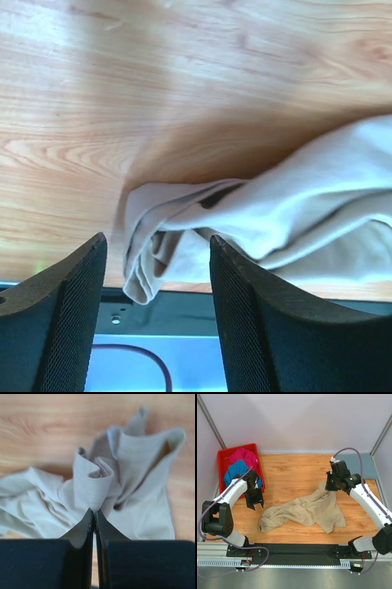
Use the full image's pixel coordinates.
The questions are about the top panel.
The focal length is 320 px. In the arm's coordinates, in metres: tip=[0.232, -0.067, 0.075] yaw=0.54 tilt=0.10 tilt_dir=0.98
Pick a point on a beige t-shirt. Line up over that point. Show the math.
Beige t-shirt: pixel (154, 254)
Going straight down, the gripper lands at: (148, 151)
Offset right in the picture ≈ 0.001 m
Offset up in the picture ≈ -0.070 m
Picture right, in the arm's axes = (cos(yaw), sin(yaw)) = (cos(0.54), sin(0.54)) = (0.858, 0.514)
Picture up, in the arm's axes = (-sin(yaw), cos(yaw)) = (-0.514, 0.858)
Move = offset right · picture right + offset up · picture up = 0.001 · (0.858, 0.514) + (-0.070) · (-0.514, 0.858) = (0.037, -0.060) m
Goal = tip + move = (0.232, -0.067) + (0.037, -0.060) = (0.269, -0.127) m
Distance to move = √(0.037² + (-0.060)²) = 0.070 m
Lined up to begin with (within 0.02 m)? 0.070 ≥ 0.02, so no
